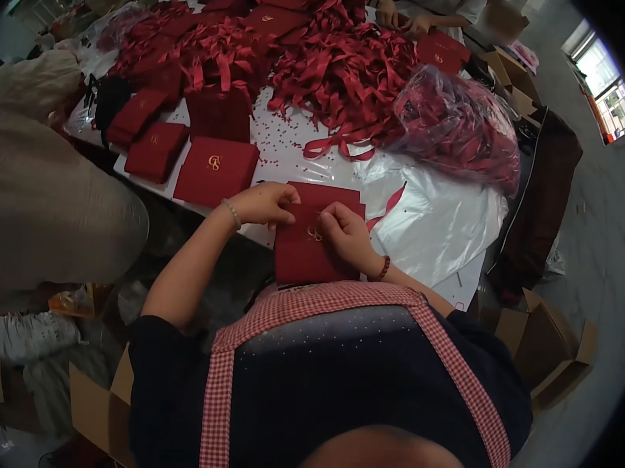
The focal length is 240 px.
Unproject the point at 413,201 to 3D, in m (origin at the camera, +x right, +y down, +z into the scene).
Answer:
(0.213, -0.068, 0.471)

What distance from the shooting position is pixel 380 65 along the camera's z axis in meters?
0.473

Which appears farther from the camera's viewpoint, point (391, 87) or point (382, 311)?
point (391, 87)

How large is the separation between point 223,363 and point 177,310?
0.422 feet

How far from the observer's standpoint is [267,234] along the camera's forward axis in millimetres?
478

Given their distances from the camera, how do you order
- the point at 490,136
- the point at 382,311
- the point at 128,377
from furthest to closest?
the point at 128,377
the point at 490,136
the point at 382,311

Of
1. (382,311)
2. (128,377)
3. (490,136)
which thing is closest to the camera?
(382,311)

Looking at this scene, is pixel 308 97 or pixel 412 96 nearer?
pixel 412 96

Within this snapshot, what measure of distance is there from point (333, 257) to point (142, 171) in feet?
1.573

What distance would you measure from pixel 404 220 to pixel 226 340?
0.402 meters

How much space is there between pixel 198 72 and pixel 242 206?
350 mm

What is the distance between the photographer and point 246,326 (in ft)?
0.703

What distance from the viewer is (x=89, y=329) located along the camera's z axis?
1207mm

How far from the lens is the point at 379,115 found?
0.473 m

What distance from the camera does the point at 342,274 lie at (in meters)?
0.415

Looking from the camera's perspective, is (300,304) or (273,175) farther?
(273,175)

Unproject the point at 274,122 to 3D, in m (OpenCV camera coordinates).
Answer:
(-0.082, -0.256, 0.502)

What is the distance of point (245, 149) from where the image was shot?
1.413ft

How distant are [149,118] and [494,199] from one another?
0.886 m

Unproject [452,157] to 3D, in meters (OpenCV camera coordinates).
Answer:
(0.303, -0.162, 0.432)

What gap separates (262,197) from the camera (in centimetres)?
33.5

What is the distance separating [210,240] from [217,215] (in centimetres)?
3.5

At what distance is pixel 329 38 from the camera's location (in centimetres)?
45.2
